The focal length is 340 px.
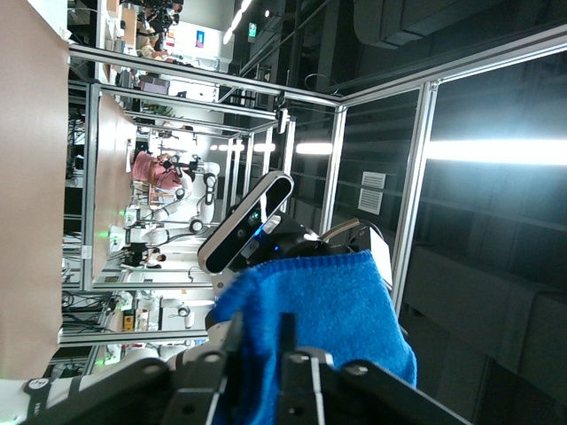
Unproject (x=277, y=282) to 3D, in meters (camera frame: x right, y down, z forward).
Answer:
(-0.005, 0.036, 0.185)

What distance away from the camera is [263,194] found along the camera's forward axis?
336 millimetres

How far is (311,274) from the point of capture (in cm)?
19.5

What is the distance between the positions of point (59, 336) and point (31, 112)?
0.940m

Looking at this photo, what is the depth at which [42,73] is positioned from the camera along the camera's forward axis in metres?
1.079

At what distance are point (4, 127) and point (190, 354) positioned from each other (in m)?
0.884

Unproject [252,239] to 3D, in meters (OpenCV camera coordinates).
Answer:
(-0.032, 0.022, 0.327)

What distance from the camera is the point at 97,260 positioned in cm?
232.2

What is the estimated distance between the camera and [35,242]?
1.101 m

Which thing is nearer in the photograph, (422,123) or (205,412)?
(205,412)

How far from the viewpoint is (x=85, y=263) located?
7.112 feet

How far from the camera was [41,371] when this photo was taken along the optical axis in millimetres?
1233

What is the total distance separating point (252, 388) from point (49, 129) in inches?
53.50

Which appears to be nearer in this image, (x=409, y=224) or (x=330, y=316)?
(x=330, y=316)

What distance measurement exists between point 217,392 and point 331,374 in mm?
41

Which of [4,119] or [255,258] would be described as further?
[4,119]

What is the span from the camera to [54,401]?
2.696 ft
